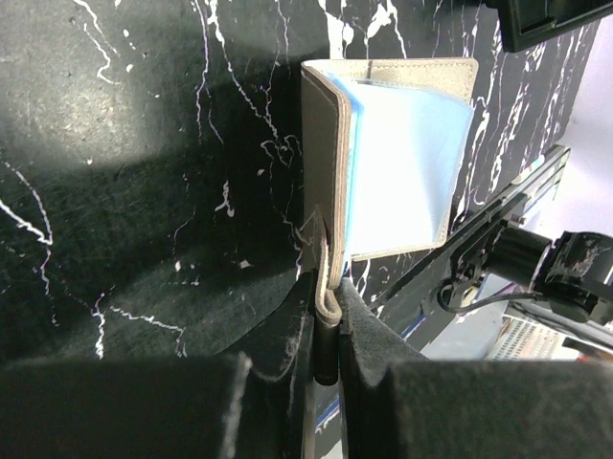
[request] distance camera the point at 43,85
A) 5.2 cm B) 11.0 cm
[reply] B) 11.0 cm
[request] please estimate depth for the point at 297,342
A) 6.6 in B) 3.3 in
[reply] B) 3.3 in
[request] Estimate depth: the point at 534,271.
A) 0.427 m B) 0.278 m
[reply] A) 0.427 m
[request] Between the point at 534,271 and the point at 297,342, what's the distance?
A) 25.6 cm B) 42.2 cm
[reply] B) 42.2 cm
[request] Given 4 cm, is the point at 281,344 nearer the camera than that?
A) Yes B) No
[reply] B) No
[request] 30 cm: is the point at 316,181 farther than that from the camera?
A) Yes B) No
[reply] B) No
